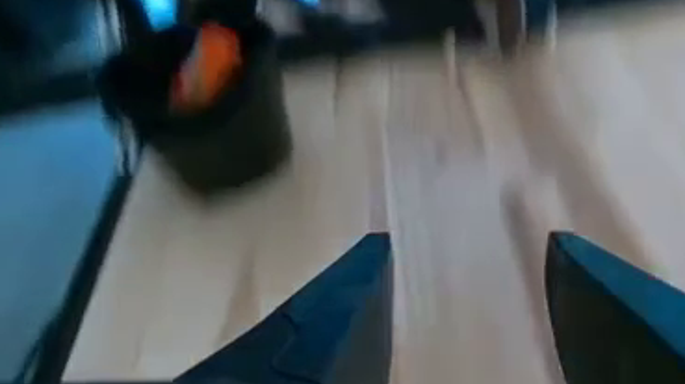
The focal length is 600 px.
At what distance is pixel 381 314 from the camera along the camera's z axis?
0.09 metres

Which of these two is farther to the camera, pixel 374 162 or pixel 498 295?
pixel 374 162

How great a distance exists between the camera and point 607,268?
85 millimetres

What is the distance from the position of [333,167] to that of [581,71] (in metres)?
0.25

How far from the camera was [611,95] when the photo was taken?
1.679 feet

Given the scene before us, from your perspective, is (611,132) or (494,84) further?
(494,84)

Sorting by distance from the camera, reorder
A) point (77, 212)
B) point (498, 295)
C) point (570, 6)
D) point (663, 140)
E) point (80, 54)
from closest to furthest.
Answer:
1. point (498, 295)
2. point (663, 140)
3. point (77, 212)
4. point (570, 6)
5. point (80, 54)

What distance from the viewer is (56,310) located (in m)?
0.48

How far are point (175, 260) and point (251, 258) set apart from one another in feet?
0.20

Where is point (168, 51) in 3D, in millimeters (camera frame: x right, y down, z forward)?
(-149, -124, 541)

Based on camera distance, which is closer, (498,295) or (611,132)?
(498,295)

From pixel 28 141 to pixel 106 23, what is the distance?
15.8 centimetres

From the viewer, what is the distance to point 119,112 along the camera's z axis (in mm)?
470

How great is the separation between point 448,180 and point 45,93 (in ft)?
1.55

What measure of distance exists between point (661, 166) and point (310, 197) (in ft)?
0.93

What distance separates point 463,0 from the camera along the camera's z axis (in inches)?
8.65

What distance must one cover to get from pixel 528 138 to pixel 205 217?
0.28 meters

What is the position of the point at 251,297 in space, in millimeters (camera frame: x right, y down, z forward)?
(-63, 75, 448)

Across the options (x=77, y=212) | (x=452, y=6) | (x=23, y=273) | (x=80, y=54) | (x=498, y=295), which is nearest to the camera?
(x=452, y=6)

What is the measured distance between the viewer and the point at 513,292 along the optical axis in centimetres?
39.8

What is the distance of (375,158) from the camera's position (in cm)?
52.4

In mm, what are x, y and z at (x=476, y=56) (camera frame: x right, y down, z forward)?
(138, -139, 599)

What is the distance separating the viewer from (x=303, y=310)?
0.08m
